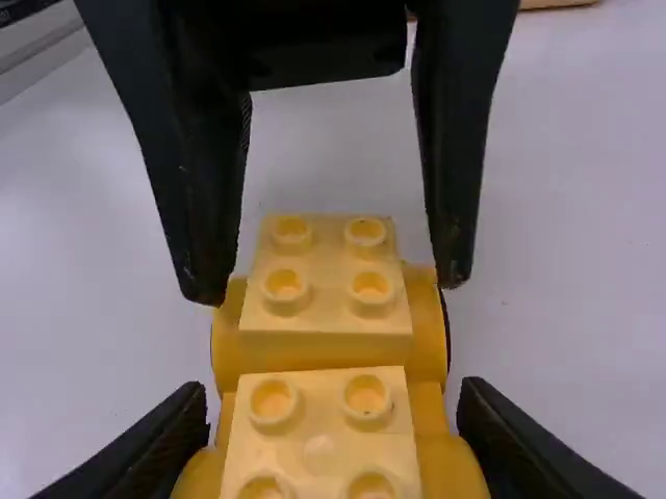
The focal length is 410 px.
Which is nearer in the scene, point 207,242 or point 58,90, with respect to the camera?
point 207,242

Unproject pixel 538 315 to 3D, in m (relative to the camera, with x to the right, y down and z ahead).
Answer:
(0.065, 0.019, 0.129)

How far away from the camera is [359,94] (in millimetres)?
262

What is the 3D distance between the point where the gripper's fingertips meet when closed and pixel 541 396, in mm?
58

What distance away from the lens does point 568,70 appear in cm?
25.6

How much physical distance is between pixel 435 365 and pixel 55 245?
0.17 metres

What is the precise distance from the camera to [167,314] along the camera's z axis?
0.474ft

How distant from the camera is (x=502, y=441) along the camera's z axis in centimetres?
7.1

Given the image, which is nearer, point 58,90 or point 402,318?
point 402,318

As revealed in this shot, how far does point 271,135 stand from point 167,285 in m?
0.12

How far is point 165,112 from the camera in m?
0.08

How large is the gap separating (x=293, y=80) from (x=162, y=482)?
0.383ft

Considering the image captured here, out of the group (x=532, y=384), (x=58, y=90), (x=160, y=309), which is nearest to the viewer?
(x=532, y=384)

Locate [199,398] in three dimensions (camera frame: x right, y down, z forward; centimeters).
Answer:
(-2.9, 3.1, 8.7)

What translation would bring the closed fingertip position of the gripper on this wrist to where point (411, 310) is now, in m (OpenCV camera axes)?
(0.018, -0.021, 0.003)

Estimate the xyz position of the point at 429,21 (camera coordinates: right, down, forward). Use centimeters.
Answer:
(1.7, -4.3, 7.4)

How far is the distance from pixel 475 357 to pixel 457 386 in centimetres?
1.1

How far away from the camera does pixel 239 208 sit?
10.6cm

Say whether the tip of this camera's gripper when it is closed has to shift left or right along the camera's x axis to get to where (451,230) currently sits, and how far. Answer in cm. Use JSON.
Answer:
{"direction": "right", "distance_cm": 2.2}

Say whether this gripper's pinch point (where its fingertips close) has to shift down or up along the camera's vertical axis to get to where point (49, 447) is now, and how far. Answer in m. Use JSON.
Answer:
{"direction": "down", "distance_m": 0.020}

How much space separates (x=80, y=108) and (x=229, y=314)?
0.28 meters

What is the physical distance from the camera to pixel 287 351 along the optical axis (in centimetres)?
7.8

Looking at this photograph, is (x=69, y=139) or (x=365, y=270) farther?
(x=69, y=139)

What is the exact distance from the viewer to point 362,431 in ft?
0.23

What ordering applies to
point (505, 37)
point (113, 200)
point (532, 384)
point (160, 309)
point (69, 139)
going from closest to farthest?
point (505, 37), point (532, 384), point (160, 309), point (113, 200), point (69, 139)

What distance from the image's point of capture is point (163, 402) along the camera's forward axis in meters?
0.08

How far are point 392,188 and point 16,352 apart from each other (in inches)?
6.18
